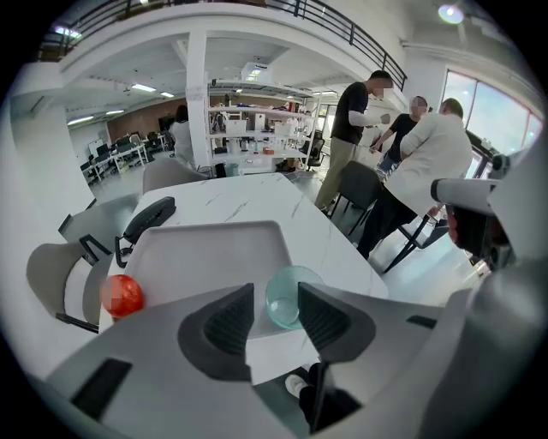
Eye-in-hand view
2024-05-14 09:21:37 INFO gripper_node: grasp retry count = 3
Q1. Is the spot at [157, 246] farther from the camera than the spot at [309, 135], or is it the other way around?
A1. spot at [309, 135]

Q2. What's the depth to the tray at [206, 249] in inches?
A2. 11.0

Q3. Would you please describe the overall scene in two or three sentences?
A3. This is a bright indoor workspace with a white marble-patterned table in the foreground, holding a tray, a round red object and a light blue-green cup near the gripper's dark jaws. Several people are in the room, including a group standing on the right near large windows. Shelves, chairs and desks fill the background, with a railed upper level above.

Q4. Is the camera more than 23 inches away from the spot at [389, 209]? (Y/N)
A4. Y.

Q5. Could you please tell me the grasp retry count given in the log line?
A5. The grasp retry count is 3.

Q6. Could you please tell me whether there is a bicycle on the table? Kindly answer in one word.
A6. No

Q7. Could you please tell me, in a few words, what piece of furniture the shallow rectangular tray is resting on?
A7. On the white table

